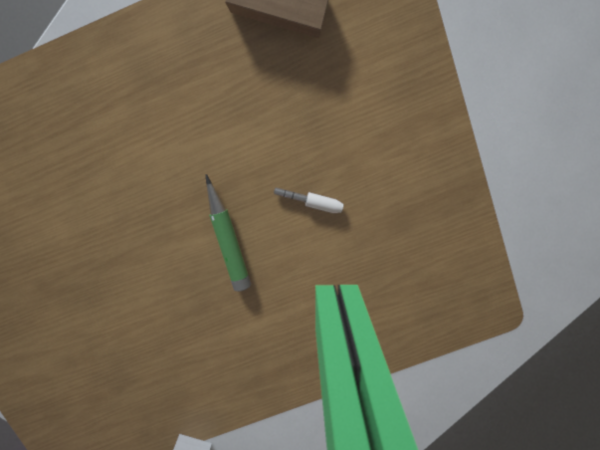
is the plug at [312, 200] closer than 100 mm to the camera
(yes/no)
No
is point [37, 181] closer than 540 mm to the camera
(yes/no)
Yes
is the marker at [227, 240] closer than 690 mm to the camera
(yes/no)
Yes
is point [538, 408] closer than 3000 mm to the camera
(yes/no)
Yes
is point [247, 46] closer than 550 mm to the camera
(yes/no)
Yes
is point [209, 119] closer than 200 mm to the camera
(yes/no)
No
